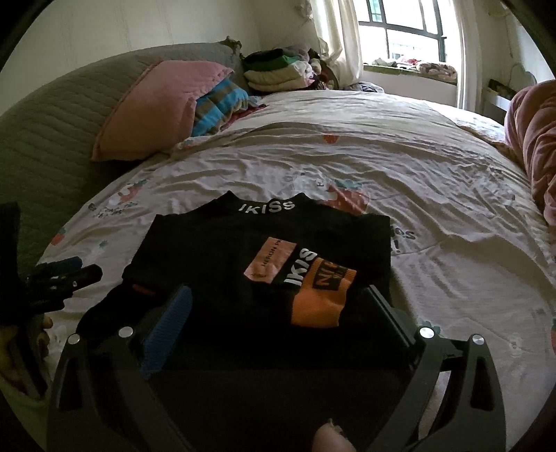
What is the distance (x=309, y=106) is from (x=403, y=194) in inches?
33.56

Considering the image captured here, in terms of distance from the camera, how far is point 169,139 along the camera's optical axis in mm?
623

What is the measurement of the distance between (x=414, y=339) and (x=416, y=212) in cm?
29.7

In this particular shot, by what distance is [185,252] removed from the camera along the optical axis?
11.51 inches

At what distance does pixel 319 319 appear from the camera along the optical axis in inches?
7.41

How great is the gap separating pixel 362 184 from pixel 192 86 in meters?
0.745

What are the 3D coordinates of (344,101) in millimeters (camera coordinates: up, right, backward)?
(707, 376, -992)

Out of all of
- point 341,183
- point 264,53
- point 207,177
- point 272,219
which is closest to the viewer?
point 272,219

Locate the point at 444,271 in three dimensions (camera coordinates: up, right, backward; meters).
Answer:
(-0.057, 0.221, -0.211)

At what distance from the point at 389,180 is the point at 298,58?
1756 millimetres

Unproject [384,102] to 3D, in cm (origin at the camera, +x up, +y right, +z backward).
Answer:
(72.5, 61.8, -95.4)

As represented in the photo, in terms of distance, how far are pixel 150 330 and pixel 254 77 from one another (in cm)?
191.7

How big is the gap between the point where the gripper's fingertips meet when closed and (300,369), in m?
0.097

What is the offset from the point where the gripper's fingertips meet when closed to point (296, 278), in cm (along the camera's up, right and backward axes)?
(-2.0, 2.2, -10.7)

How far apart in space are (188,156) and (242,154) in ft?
0.666

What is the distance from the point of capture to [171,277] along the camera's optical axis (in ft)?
0.816

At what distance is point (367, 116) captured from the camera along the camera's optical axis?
73.4 centimetres

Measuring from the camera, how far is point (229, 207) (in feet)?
1.195

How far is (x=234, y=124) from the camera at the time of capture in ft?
2.807

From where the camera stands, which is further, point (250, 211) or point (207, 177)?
point (207, 177)

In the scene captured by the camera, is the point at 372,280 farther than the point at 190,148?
No

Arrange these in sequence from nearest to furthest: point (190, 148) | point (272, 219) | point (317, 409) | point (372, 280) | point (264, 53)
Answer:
1. point (317, 409)
2. point (372, 280)
3. point (272, 219)
4. point (190, 148)
5. point (264, 53)

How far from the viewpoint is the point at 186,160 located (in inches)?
23.36

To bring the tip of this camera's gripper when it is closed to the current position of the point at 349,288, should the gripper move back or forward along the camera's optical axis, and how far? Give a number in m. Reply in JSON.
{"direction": "forward", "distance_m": 0.081}

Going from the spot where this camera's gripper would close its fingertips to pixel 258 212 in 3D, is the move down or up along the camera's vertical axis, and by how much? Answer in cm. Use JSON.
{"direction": "up", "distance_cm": 6.2}

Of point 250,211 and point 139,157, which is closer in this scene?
point 250,211

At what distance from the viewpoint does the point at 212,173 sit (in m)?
0.496
